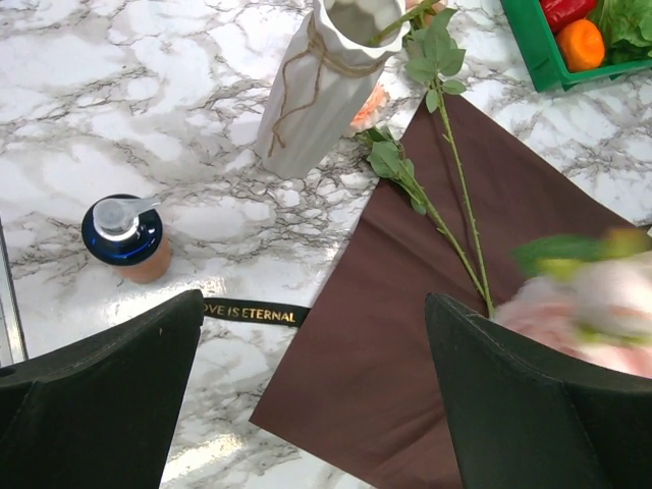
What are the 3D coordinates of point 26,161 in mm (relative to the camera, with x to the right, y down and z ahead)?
(-308, -90, 402)

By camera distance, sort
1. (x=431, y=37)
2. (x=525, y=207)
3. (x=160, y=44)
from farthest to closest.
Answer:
1. (x=525, y=207)
2. (x=431, y=37)
3. (x=160, y=44)

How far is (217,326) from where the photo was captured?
17.05 inches

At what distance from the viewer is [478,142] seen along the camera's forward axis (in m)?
0.594

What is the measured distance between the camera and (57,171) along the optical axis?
40.9 cm

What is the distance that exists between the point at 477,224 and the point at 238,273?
1.115ft

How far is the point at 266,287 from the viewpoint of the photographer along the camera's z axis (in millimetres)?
457

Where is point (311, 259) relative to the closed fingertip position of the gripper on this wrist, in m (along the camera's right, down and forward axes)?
(-0.015, -0.007, 0.331)

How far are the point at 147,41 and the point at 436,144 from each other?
39.4cm

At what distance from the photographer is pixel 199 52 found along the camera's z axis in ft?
1.579

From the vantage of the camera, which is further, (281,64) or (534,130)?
(534,130)

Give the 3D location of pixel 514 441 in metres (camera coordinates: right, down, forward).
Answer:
(0.038, 0.039, 0.080)

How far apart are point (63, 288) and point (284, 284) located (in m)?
0.224

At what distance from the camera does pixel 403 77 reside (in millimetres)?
573

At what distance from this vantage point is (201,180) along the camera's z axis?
0.455 metres

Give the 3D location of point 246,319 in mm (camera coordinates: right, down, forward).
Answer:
(-92, 78, 443)

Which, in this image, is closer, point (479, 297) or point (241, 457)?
point (241, 457)

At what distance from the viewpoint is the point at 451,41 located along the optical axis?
1.877 ft

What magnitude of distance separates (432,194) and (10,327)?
0.502 metres

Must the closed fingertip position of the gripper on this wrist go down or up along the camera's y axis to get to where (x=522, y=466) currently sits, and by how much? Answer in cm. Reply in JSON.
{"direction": "down", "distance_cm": 2.4}

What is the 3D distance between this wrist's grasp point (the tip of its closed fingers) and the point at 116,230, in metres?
0.180

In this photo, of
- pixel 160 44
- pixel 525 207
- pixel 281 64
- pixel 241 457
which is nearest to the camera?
pixel 281 64

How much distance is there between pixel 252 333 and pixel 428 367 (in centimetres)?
22.7

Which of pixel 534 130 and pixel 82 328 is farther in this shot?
pixel 534 130

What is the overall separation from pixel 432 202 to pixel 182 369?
1.547 ft

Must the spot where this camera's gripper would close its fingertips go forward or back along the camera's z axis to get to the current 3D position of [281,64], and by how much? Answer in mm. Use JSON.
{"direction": "forward", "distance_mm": 179}

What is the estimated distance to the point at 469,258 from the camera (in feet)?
1.809
